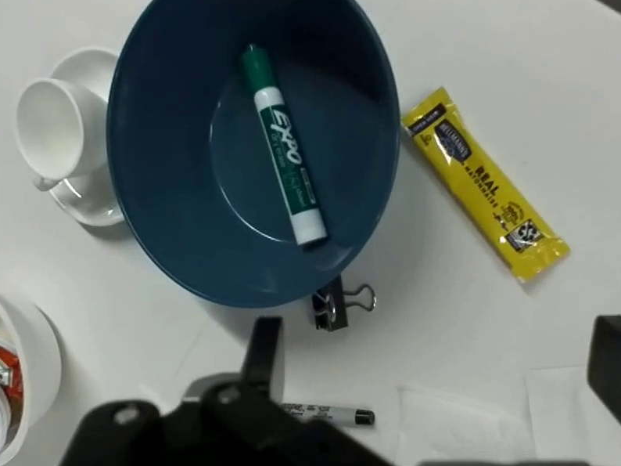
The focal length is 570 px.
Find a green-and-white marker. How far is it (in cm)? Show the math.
Location: (274, 114)
Edges: (251, 44), (313, 241)
Span in the image = sqrt((313 - 251)^2 + (241 - 44)^2) = 207 px
Actual span ≈ 12.2 cm
Depth = focal length * actual span / span in the image = 570 * 12.2 / 207 = 33.6 cm
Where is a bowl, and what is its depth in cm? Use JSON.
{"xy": [191, 165], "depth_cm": 35.8}
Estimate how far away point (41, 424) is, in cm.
50.0
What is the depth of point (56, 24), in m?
0.423
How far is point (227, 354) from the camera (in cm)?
39.6
